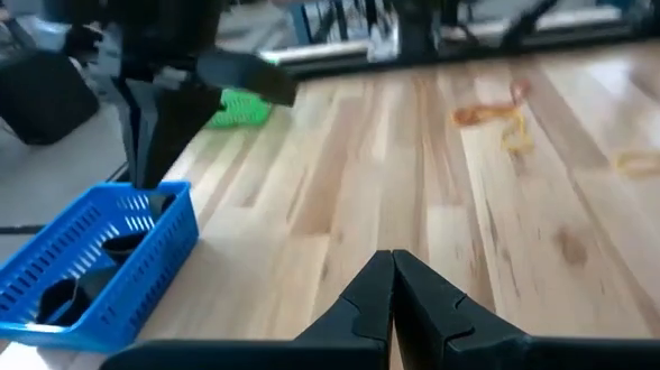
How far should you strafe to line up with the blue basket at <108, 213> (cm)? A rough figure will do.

Just about 26 cm left.

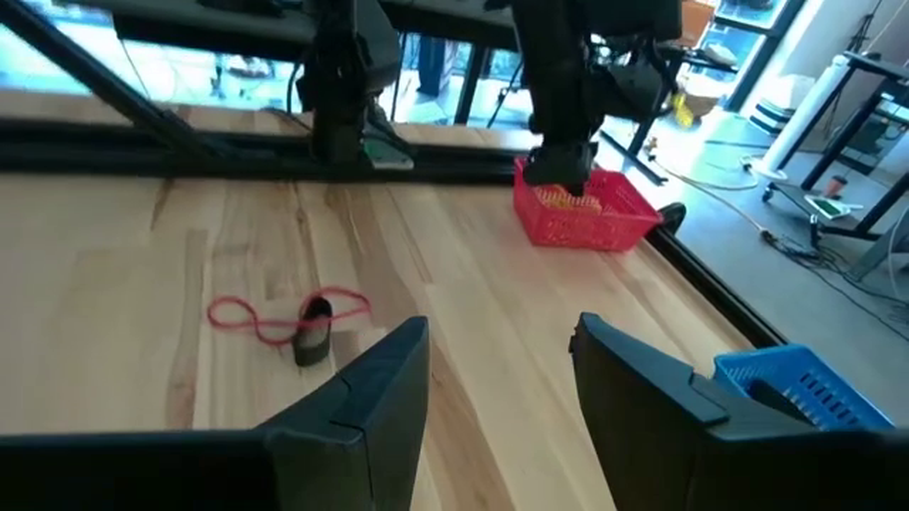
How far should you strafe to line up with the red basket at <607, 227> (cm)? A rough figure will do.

Just about 15 cm right.

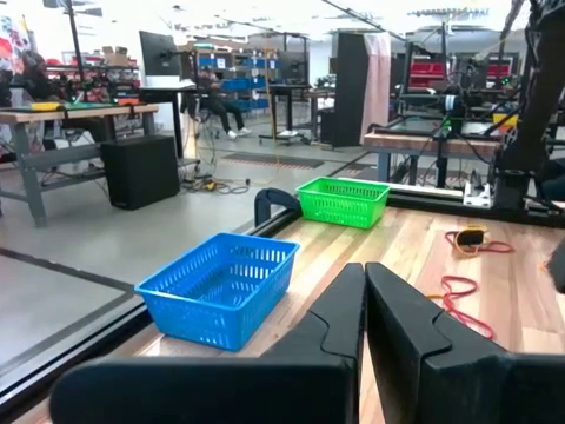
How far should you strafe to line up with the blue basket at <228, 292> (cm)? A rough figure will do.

Just about 13 cm left.

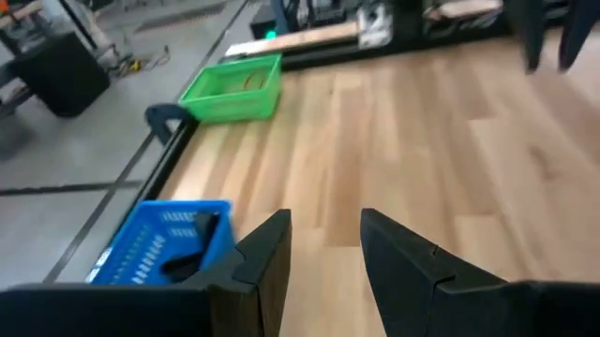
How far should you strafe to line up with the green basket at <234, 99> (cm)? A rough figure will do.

Just about 11 cm left.

